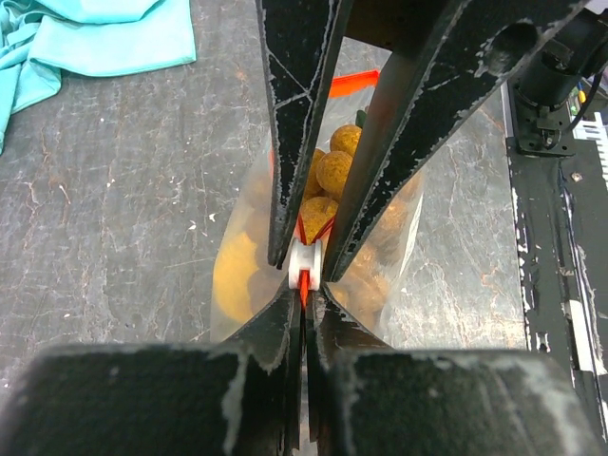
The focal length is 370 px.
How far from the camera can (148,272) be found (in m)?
0.409

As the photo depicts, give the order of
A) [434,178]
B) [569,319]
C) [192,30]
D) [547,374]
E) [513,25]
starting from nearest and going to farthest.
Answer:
[547,374] < [513,25] < [569,319] < [434,178] < [192,30]

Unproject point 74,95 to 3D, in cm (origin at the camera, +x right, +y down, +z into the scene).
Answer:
(-33.7, -18.9, 52.5)

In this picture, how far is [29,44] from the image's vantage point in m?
0.543

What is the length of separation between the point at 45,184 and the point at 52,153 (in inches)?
1.90

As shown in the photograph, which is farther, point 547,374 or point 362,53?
point 362,53

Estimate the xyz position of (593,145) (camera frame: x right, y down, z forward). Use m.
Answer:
(0.362, -0.104, 0.468)

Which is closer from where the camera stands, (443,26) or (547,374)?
(547,374)

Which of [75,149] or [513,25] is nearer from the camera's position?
[513,25]

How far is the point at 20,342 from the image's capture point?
37.8cm

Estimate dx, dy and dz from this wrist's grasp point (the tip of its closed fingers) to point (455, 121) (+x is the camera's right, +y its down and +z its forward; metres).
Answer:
(0.033, -0.042, -0.071)

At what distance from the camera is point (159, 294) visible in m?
0.398

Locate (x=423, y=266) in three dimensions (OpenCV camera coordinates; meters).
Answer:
(0.124, 0.043, 0.407)

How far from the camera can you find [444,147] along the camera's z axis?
1.556ft

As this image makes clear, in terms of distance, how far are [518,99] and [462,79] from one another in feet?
1.665

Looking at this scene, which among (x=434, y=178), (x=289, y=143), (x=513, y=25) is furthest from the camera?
(x=434, y=178)

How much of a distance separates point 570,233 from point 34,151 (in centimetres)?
67.2

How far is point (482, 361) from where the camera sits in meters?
0.033

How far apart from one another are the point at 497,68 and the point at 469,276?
1.208 ft

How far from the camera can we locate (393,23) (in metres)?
0.106

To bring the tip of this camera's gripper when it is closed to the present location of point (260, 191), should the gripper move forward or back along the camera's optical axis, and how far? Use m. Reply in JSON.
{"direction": "forward", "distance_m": 0.295}

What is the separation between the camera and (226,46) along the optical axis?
56.4 centimetres

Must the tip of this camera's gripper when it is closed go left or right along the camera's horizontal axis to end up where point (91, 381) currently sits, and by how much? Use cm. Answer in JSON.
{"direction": "left", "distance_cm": 1.6}

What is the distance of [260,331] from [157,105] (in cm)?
51.2

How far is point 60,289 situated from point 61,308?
0.073 ft

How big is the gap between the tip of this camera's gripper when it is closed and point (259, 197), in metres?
0.301

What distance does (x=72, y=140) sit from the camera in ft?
1.609
